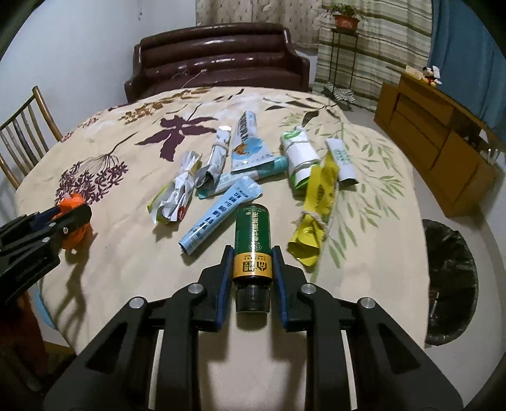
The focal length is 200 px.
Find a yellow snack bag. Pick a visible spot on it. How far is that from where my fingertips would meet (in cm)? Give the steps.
Where the fingertips would meet: pixel (254, 257), depth ≈ 12.9 cm
Yellow snack bag: pixel (304, 246), depth ≈ 12.9 cm
Ahead = object depth − fingertip depth = 12.9 − 12.9 = 0.0 cm
Right of the fingertips ≈ 3.4 cm
Down from the fingertips ≈ -0.8 cm
Total distance = √(ahead² + right² + down²) = √(0.0² + 3.4² + (-0.8)²) = 3.5 cm
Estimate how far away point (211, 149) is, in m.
0.224
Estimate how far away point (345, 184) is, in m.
0.181
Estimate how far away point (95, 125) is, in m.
0.348
